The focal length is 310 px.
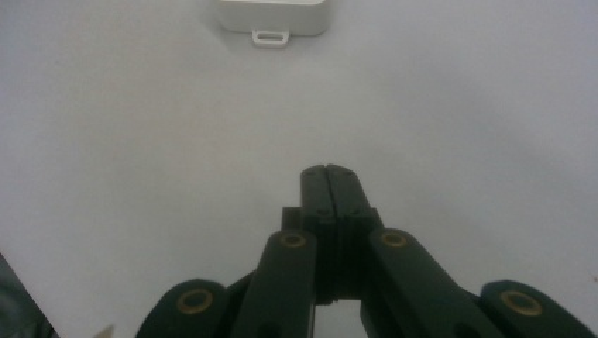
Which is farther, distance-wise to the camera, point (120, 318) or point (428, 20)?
point (428, 20)

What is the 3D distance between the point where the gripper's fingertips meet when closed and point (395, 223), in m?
0.073

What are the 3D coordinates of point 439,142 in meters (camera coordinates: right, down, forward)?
(0.080, -0.015, 0.174)

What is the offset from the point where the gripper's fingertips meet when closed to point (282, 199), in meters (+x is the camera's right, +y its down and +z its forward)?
(-0.018, 0.010, 0.058)

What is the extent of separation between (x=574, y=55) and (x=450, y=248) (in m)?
0.140

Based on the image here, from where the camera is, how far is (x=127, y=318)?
159 millimetres

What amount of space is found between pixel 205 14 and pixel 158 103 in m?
0.066

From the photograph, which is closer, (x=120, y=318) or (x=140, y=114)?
(x=120, y=318)

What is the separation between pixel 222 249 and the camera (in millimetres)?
166

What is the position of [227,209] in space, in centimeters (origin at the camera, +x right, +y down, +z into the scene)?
(-3.9, 2.2, 17.0)

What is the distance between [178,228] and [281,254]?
4.69 inches

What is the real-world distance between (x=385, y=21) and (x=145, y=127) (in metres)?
0.160

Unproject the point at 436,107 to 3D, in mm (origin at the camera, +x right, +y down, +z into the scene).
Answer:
(81, -36, 178)

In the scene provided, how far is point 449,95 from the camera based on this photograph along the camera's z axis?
18.0 cm

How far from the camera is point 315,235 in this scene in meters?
0.080

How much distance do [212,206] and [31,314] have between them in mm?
109

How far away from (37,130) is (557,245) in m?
0.302

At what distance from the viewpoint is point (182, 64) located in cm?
18.9

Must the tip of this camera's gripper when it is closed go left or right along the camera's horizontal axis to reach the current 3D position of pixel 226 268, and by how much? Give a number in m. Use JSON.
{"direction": "left", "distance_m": 0.047}

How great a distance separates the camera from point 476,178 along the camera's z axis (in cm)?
16.9

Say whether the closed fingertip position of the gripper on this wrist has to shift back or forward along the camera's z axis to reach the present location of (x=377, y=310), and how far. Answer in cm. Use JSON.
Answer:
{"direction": "back", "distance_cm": 4.5}

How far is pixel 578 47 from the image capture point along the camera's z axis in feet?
0.600

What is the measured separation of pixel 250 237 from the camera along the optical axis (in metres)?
0.167

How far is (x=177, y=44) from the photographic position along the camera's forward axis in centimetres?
19.2
